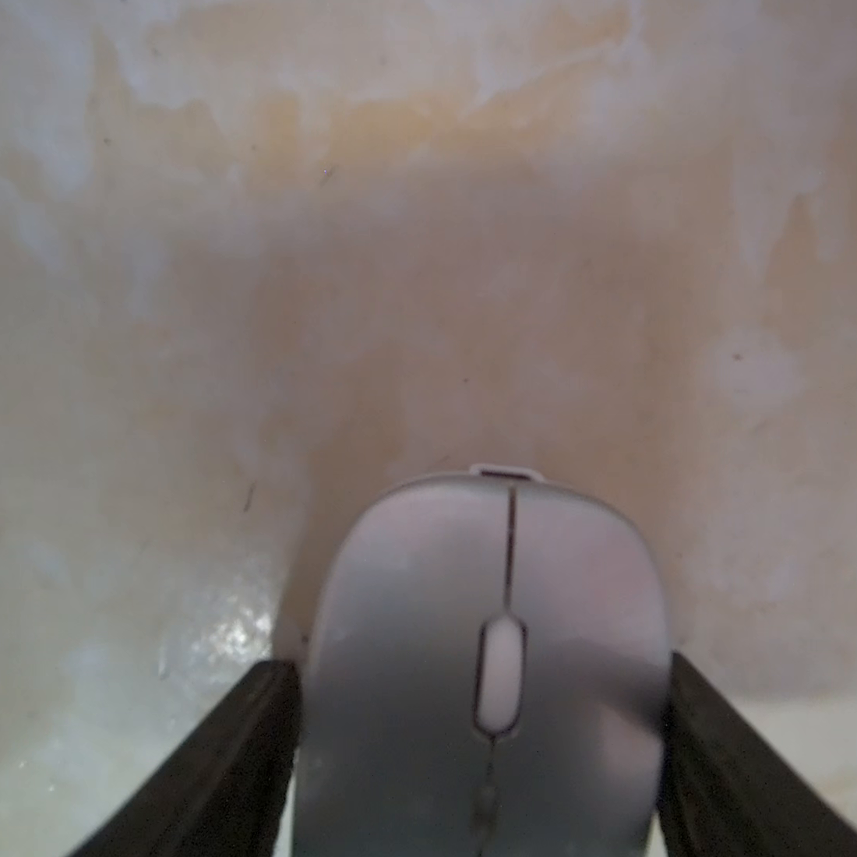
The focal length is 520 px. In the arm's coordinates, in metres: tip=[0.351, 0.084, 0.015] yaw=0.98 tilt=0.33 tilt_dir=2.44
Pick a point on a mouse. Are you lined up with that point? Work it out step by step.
Mouse: at (485, 654)
Going straight down, the gripper lands at: (461, 701)
Error right in the picture ≈ 0.003 m
Error up in the picture ≈ 0.019 m
Picture right, in the arm's axes = (cos(yaw), sin(yaw)) = (cos(0.98), sin(0.98)) = (0.557, 0.830)
Picture up, in the arm's axes = (-sin(yaw), cos(yaw)) = (-0.830, 0.557)
Move = error right * picture right + error up * picture up = 0.003 * (0.557, 0.830) + 0.019 * (-0.830, 0.557) = (-0.014, 0.013) m
Goal = tip + move = (0.351, 0.084) + (-0.014, 0.013) = (0.337, 0.097) m
Length of the move = sqrt((-0.014)^2 + 0.013^2) = 0.019 m
Lined up (within 0.02 m)? 0.019 < 0.02, so yes
